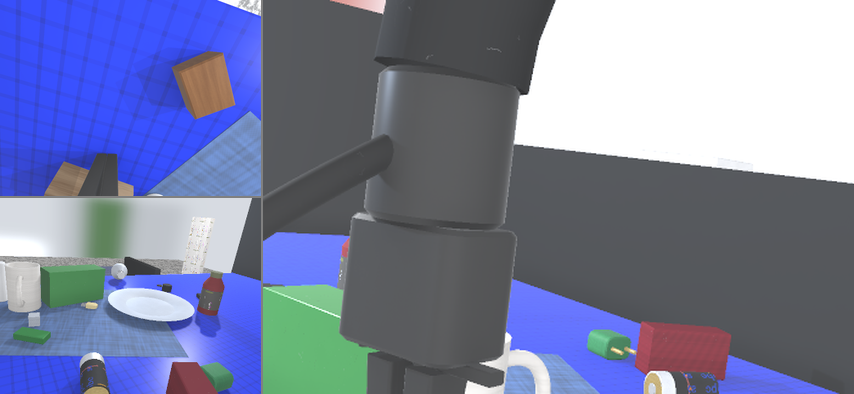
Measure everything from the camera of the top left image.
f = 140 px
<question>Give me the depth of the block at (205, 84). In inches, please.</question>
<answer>Approximately 3.4 inches.</answer>
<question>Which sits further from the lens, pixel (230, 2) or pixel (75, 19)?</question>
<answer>Pixel (230, 2).</answer>
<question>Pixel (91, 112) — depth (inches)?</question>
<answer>Approximately 4.6 inches.</answer>
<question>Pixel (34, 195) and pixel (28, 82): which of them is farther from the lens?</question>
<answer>Pixel (34, 195).</answer>
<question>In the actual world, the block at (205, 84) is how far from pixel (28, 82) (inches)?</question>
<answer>Approximately 4.9 inches.</answer>
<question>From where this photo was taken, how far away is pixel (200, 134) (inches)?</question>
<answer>Approximately 4.8 inches.</answer>
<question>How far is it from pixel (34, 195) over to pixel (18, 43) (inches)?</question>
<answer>Approximately 6.2 inches.</answer>
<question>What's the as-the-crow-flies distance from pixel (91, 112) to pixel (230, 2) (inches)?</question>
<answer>Approximately 36.4 inches.</answer>
